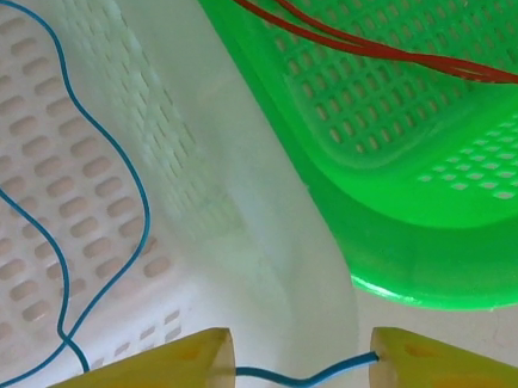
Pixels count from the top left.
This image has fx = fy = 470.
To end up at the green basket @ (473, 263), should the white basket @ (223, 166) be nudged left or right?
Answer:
Right
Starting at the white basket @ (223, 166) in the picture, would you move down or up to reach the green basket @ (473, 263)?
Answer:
Down
